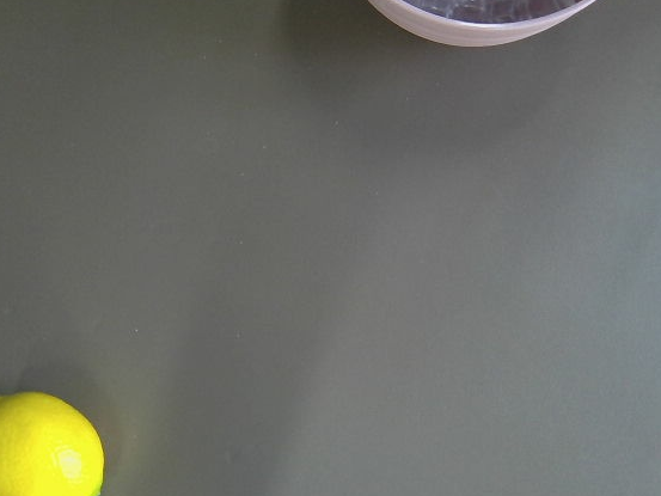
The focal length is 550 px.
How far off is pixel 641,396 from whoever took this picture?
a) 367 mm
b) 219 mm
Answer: a
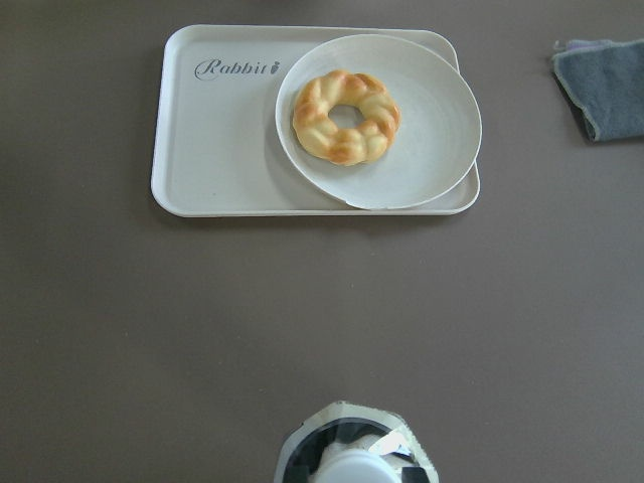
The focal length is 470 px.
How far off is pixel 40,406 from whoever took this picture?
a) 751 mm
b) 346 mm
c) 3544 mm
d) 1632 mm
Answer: b
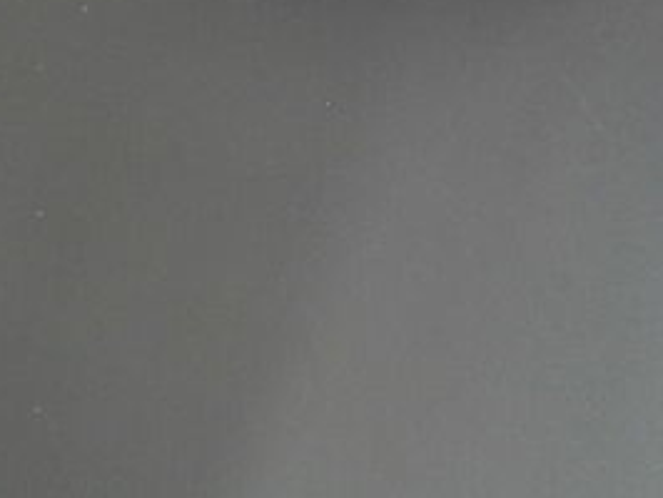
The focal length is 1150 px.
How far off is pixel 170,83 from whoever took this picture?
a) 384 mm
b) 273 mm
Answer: a
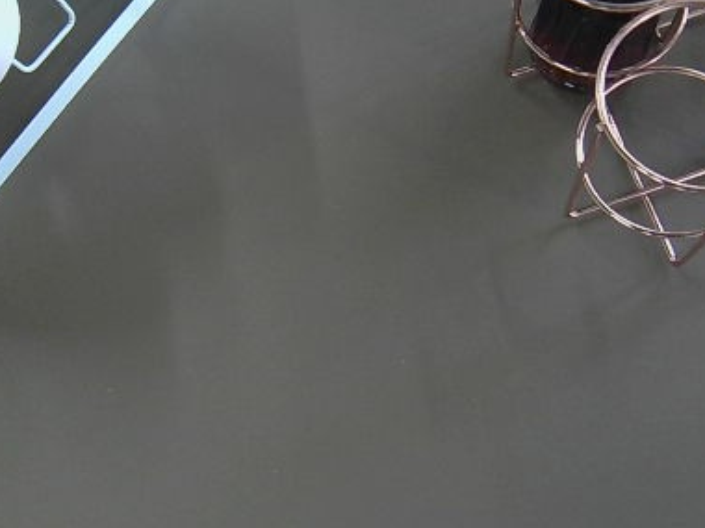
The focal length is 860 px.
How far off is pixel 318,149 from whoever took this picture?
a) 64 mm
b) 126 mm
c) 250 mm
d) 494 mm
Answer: d
